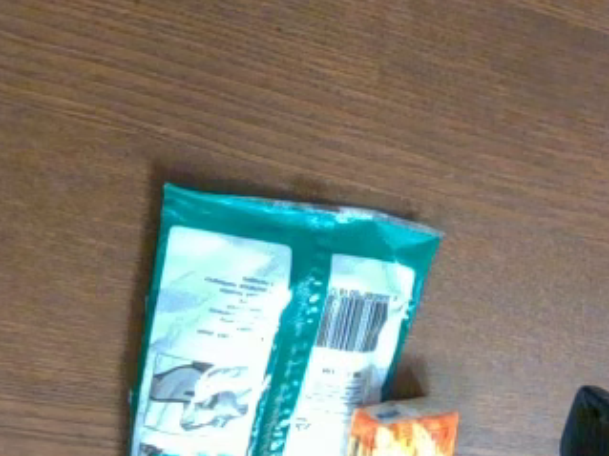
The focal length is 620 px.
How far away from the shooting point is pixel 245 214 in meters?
0.294

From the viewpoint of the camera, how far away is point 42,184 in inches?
11.08

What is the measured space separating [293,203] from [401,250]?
0.061m

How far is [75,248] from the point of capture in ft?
0.953

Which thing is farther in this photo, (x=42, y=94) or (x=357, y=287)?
(x=357, y=287)

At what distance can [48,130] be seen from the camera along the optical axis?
0.912 ft

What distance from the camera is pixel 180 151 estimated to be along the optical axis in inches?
11.63

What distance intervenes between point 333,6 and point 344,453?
228 millimetres

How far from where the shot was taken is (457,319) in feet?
1.144

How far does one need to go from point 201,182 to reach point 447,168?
12.7 cm

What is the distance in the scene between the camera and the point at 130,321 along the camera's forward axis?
30.4 cm

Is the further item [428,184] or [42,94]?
[428,184]

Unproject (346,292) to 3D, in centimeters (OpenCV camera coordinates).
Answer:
(1.9, 3.2, 31.2)

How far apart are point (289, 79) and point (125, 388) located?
0.577 ft

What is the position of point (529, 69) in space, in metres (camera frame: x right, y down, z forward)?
(0.114, -0.081, 0.333)

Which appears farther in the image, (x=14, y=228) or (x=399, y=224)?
(x=399, y=224)

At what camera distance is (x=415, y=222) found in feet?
1.090

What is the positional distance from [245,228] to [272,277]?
0.027m

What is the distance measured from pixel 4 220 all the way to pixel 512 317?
0.271m

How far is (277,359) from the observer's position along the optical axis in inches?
12.10

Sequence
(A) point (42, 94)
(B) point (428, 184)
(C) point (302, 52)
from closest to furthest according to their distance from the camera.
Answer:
(A) point (42, 94), (C) point (302, 52), (B) point (428, 184)

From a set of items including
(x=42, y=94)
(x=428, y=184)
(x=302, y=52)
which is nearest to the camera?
(x=42, y=94)

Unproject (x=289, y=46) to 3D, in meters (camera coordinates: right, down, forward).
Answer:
(-0.008, -0.088, 0.300)
